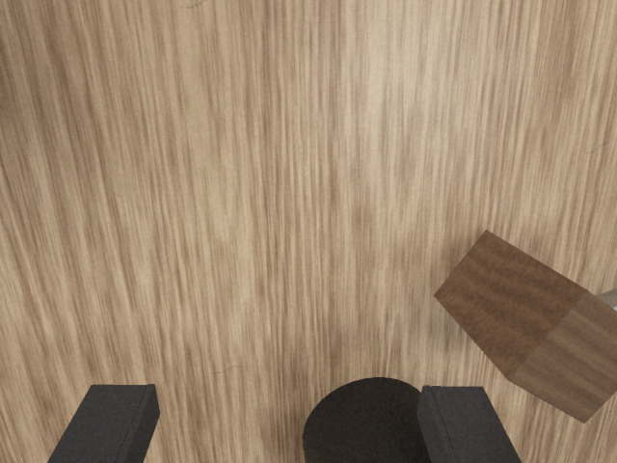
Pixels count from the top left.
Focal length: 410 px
> How far away from the viewer does the point at column 604, row 158 sit? Reply in plain English.
13.1 centimeters from the camera.
> What is the distance between the camera and the block near column 535, row 325? Reply in plain English.
That's 10.0 centimeters.
> Give the 3D distance separating the point at column 523, row 334 and the point at column 176, row 203. Reply in plain English.
It comes to 9.8 centimeters.
> Could you check if the point at column 176, row 203 is closer to the camera than 5 centimeters? Return a boolean.
False
> Say which is nearer to the lens: the point at column 523, row 334 or the point at column 590, row 202. Reply in plain English.
That would be the point at column 523, row 334.
> Which is closer: the point at column 528, row 401, the point at column 148, row 126? Reply in plain English.
Looks like the point at column 148, row 126.
> Work out how far the point at column 9, row 347 is from the camera's viewpoint. Reply in plain English.
Its depth is about 12.5 centimeters.
> How far off is the block near column 535, row 325 from the point at column 590, row 202? Reply in plain English.
Close to 6.1 centimeters.
